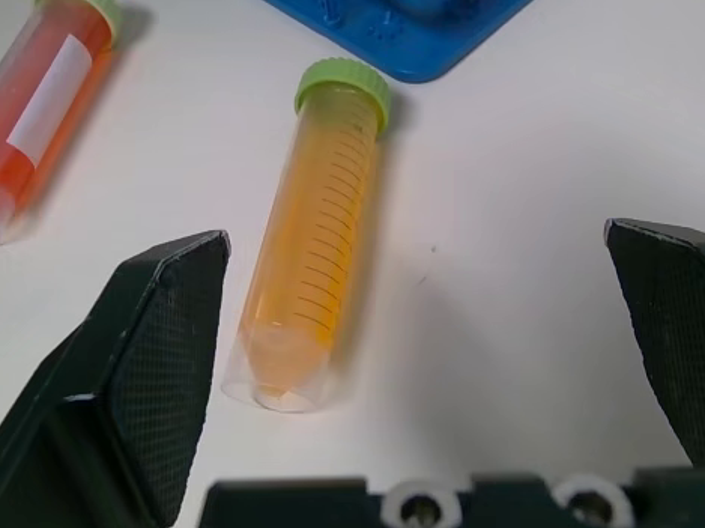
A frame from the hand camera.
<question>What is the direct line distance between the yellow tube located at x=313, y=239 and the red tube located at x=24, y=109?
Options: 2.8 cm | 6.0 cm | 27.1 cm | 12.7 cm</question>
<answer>12.7 cm</answer>
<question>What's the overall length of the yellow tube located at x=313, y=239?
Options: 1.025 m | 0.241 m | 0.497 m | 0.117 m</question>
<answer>0.117 m</answer>
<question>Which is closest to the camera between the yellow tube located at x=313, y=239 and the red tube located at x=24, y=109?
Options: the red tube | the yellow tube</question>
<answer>the yellow tube</answer>
